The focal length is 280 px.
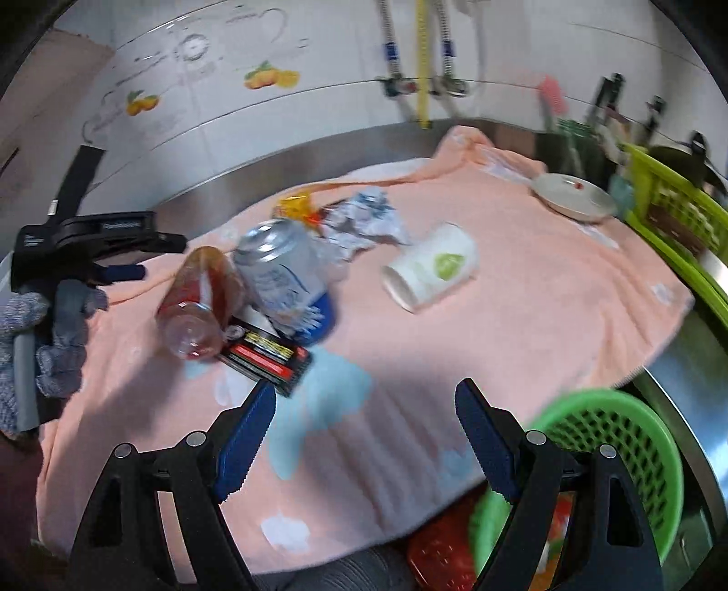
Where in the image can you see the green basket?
(609, 436)

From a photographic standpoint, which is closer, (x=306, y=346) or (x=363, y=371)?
(x=363, y=371)

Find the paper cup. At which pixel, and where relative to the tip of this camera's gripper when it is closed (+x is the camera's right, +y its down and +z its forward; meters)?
(430, 272), offset (0.058, -0.069, 0.116)

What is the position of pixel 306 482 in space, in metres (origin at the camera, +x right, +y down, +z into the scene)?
(-0.042, 0.128, 0.176)

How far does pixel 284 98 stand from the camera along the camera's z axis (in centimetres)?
38.8

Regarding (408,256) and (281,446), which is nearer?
(281,446)

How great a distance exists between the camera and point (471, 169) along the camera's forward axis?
21.71 inches

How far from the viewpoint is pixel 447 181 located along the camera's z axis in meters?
0.50

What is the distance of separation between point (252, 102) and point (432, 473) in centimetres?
58.1

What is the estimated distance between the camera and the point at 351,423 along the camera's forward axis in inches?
8.15

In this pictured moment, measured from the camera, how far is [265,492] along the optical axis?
6.72 inches

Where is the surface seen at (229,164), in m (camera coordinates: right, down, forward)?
(-0.249, -0.268, 0.426)

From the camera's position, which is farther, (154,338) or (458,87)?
(458,87)

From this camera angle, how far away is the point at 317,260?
22.8 centimetres

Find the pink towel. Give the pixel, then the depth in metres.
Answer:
(523,318), 0.250 metres

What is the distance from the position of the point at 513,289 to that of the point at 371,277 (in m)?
0.16

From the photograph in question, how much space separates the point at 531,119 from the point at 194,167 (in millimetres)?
707

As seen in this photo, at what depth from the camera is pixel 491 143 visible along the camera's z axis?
56.4 cm

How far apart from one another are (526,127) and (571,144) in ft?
0.37

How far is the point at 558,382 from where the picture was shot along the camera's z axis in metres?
0.20
